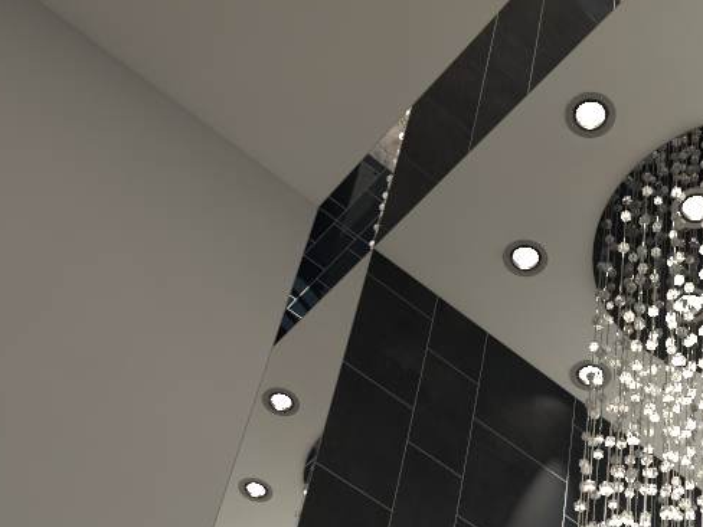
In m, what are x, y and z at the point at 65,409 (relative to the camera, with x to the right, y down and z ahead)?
(-0.92, 0.46, 4.01)

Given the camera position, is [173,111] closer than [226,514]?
No

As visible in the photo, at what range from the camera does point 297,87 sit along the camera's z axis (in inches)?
203

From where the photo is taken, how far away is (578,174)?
514 cm

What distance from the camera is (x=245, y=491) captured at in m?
4.26

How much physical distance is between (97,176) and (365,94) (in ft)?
3.59

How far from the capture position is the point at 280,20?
4999 millimetres

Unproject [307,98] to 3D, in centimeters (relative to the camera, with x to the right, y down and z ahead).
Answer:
(-17, -62, 517)

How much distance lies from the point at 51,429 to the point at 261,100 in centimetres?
182

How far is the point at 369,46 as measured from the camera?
4.99 meters

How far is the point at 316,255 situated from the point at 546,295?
104cm

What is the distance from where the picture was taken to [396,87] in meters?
5.07

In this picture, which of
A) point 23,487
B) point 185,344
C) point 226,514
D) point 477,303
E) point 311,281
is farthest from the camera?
point 477,303

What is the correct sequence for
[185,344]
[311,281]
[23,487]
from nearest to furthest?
[23,487] < [185,344] < [311,281]

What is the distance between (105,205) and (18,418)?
1065 millimetres

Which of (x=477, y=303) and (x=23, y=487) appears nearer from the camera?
(x=23, y=487)

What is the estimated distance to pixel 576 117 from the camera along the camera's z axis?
5.02 metres

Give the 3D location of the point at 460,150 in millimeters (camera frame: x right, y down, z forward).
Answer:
(434, -431, 5183)

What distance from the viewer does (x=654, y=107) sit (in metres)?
4.91

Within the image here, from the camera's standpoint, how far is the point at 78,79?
5008 mm

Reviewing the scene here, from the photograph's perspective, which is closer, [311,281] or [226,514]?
[226,514]

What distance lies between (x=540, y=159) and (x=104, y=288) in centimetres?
182

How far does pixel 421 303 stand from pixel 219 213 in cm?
101
